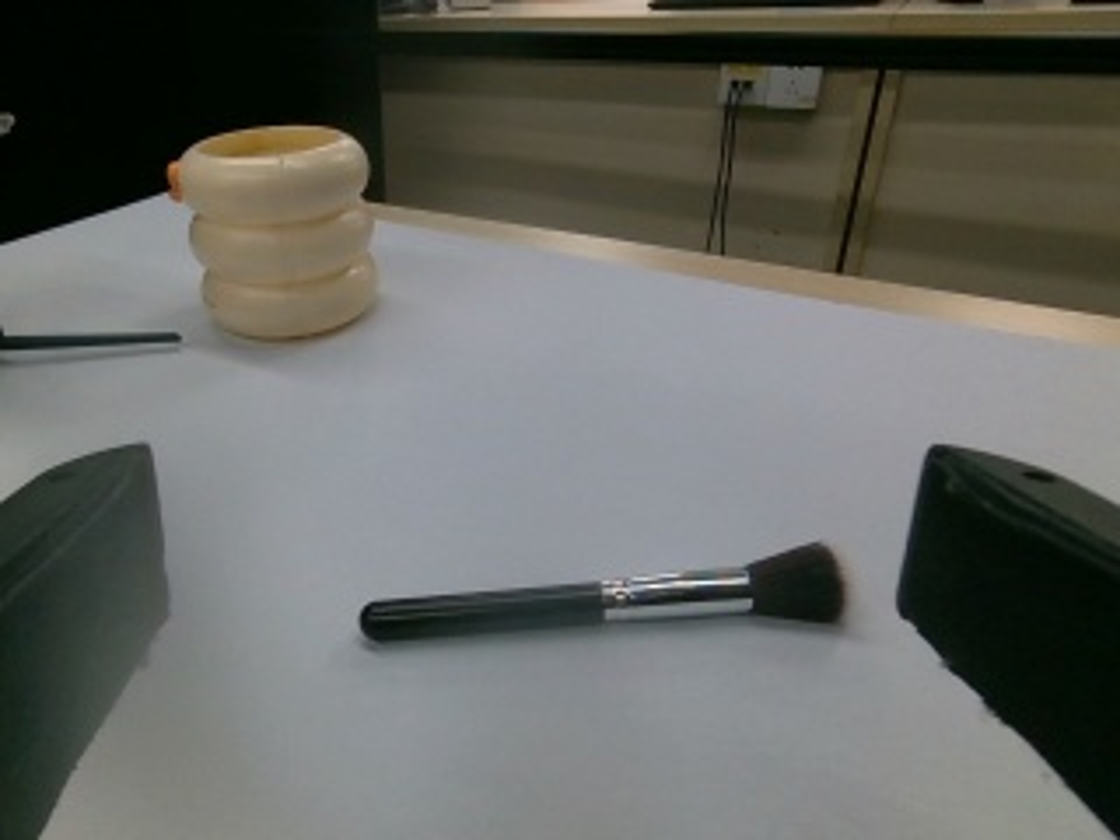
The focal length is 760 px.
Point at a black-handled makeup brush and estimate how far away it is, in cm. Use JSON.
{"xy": [789, 586], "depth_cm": 23.2}
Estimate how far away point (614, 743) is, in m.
0.201
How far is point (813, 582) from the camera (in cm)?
23.0
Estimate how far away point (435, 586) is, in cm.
25.5
